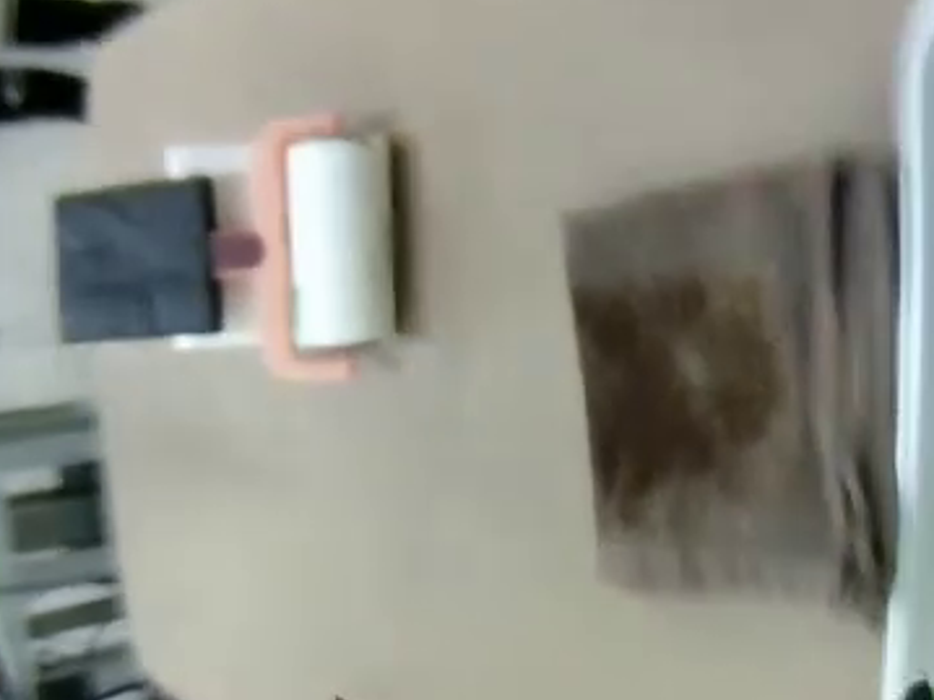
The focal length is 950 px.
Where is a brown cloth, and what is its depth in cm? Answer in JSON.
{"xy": [732, 300], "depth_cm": 35.6}
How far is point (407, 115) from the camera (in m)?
0.471
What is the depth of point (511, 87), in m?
0.422
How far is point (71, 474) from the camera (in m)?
2.048
